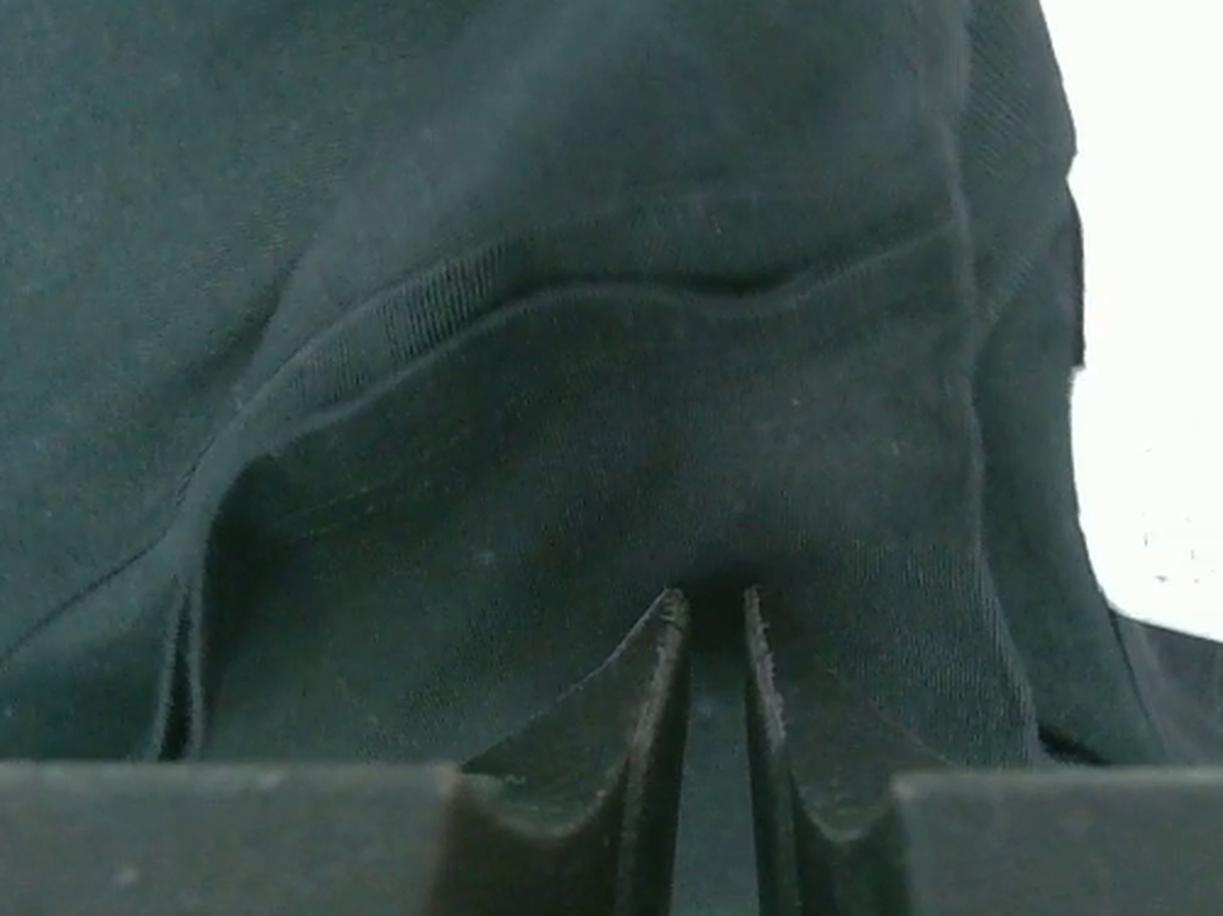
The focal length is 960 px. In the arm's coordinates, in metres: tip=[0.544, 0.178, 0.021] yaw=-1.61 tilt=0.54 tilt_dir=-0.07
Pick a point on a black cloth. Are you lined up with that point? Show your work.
Black cloth: at (455, 269)
Spot straight below the gripper: (714, 605)
Gap right in the picture ≈ -0.035 m
Gap up in the picture ≈ 0.052 m
Picture right, in the arm's axes = (cos(yaw), sin(yaw)) = (cos(-1.61), sin(-1.61)) = (-0.039, -0.999)
Picture up, in the arm's axes = (-sin(yaw), cos(yaw)) = (0.999, -0.039)
Move = gap right · picture right + gap up · picture up = -0.035 · (-0.039, -0.999) + 0.052 · (0.999, -0.039) = (0.053, 0.033) m
New position = tip + move = (0.544, 0.178) + (0.053, 0.033) = (0.597, 0.211) m
Distance to move = √(0.053² + 0.033²) = 0.062 m
Lined up (within 0.02 m)? 0.062 ≥ 0.02, so no
